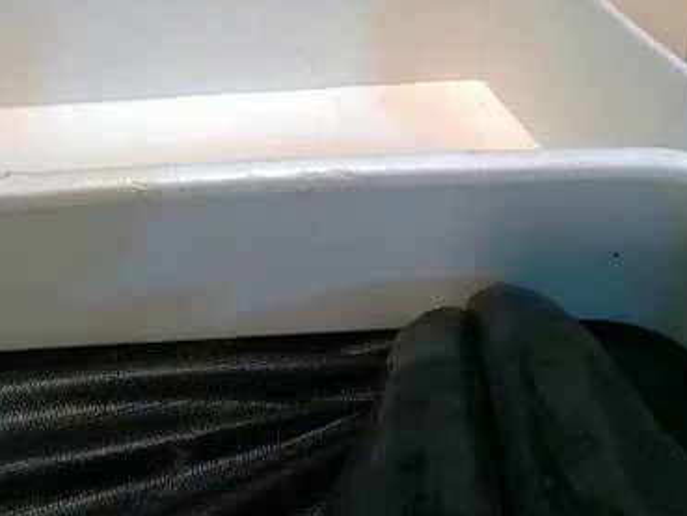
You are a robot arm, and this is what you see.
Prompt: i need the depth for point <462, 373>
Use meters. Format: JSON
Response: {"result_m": 0.071}

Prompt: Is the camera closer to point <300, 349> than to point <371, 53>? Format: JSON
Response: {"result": true}

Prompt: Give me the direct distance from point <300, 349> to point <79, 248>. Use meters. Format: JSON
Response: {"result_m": 0.031}

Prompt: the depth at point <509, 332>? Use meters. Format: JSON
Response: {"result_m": 0.073}

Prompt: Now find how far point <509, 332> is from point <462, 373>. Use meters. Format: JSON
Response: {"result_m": 0.007}

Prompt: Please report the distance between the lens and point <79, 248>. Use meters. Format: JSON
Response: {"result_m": 0.084}

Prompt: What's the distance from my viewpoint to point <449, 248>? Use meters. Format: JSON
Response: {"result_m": 0.084}

